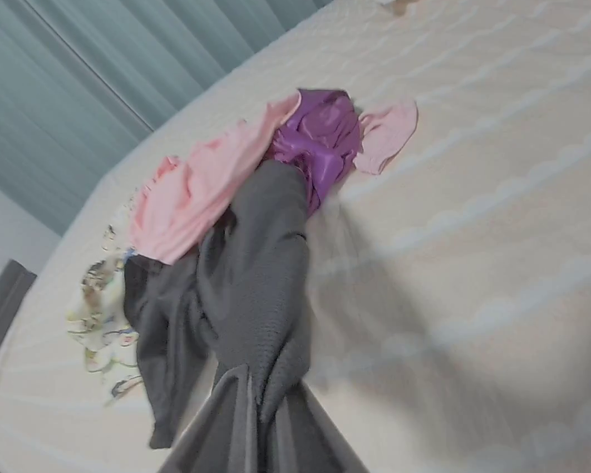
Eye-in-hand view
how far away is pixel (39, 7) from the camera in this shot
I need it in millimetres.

Its depth is about 909 millimetres.

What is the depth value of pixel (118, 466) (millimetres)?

Estimated at 207 millimetres.

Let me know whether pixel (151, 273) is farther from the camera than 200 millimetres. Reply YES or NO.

YES

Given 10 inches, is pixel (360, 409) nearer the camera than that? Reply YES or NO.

YES

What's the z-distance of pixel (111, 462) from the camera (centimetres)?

Roughly 21.3 centimetres.

